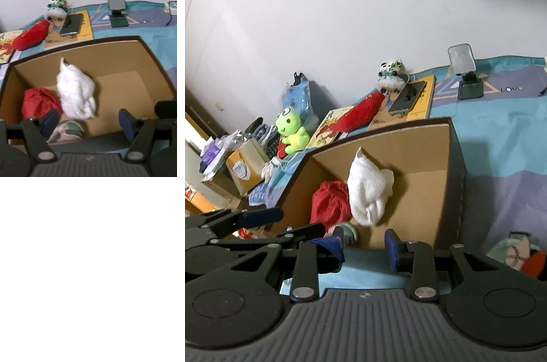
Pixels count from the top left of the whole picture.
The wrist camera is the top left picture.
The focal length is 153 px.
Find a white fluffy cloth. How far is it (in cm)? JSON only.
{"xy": [75, 90], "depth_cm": 28.9}
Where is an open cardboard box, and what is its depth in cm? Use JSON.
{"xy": [141, 58], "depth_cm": 33.9}
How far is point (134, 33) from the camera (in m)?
0.504
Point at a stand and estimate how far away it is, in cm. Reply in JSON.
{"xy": [116, 7], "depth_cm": 53.9}
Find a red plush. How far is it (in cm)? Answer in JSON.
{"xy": [31, 35], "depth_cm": 52.6}
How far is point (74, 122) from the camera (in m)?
0.276
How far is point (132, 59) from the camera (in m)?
0.364
